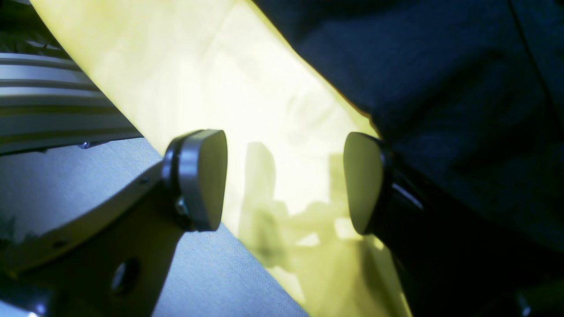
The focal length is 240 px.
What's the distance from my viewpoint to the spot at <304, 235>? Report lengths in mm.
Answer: about 175 mm
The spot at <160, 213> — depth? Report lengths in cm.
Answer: about 7.5 cm
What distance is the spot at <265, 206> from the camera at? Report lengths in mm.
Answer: about 178 mm
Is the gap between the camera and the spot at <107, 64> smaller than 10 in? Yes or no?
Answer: yes
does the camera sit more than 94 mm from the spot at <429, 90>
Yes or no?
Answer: yes
